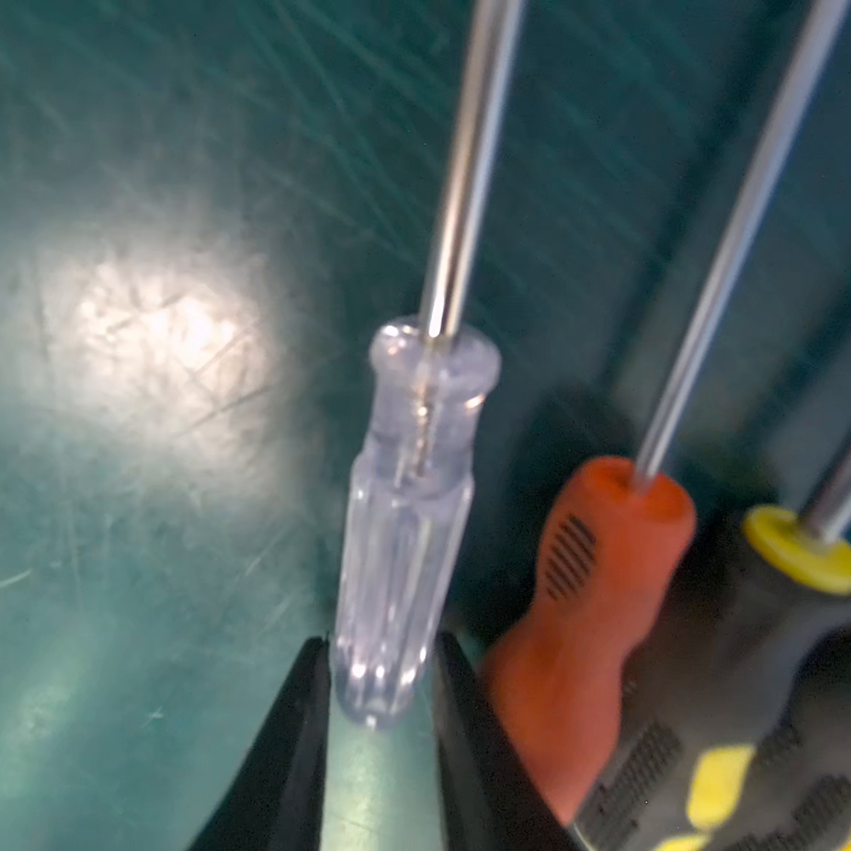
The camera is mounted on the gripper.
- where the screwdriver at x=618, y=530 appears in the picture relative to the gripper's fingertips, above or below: above
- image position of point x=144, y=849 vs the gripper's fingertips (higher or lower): lower
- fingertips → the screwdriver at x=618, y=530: 6 centimeters
